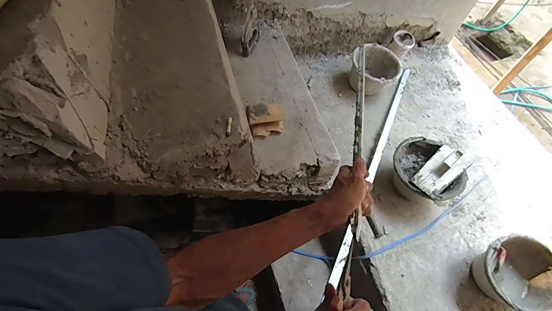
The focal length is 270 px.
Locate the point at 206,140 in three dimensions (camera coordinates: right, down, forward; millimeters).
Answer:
(-165, -36, 637)

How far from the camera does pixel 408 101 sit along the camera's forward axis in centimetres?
138.1

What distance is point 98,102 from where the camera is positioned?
56.7 centimetres

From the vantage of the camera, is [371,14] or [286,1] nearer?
[286,1]

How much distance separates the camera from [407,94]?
4.596ft

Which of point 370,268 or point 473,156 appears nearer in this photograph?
point 370,268

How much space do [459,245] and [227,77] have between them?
104.1cm

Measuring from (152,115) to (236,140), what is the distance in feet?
0.751

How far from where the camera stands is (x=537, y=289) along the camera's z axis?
0.885m

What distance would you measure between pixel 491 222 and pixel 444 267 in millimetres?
299

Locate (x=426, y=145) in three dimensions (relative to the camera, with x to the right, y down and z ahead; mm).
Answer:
(594, -38, 1058)

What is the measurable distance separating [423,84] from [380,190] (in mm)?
720

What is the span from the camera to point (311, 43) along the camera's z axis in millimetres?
1418

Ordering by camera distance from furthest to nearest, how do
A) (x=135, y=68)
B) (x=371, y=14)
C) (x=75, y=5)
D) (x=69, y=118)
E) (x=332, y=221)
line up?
1. (x=371, y=14)
2. (x=135, y=68)
3. (x=75, y=5)
4. (x=69, y=118)
5. (x=332, y=221)

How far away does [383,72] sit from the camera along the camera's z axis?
136.9cm

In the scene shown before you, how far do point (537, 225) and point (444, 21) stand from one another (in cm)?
109.5

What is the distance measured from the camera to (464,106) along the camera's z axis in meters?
1.376

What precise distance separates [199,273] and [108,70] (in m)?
0.581

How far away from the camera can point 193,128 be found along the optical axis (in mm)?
656

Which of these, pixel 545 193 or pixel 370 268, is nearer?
pixel 370 268

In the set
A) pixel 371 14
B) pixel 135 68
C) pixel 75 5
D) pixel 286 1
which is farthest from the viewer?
pixel 371 14

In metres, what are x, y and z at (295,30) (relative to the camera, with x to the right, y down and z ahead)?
(0.093, -0.608, 1.310)

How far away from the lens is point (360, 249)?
3.364 ft
